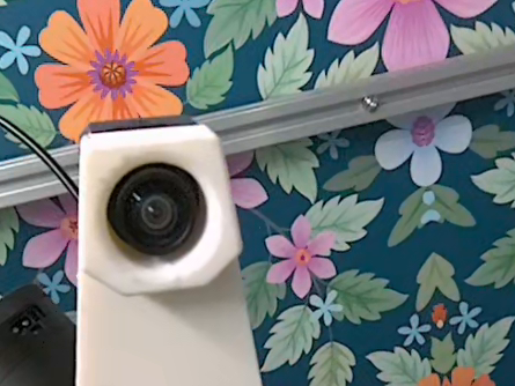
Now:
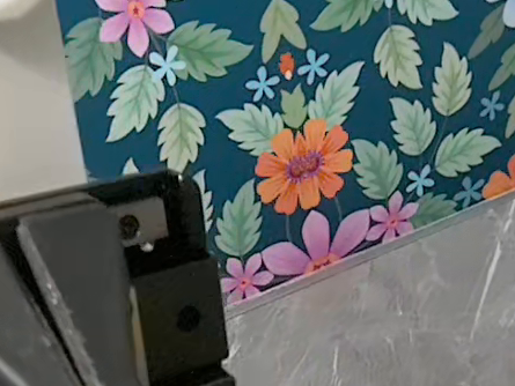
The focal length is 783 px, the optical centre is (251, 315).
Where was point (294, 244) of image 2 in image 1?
out of view
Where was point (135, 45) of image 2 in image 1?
[298, 288]
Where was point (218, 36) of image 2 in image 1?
[376, 284]
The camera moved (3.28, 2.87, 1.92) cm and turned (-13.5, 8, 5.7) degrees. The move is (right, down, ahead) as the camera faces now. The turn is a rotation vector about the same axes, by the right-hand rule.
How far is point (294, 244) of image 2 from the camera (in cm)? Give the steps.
In image 1: out of view, so can't triangulate
Estimated depth ≈ 83.1 cm
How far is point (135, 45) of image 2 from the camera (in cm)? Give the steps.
In image 1: (298, 288)
Lens distortion: small, but non-square pixels can throw off triangulation
Estimated depth ≈ 67.0 cm
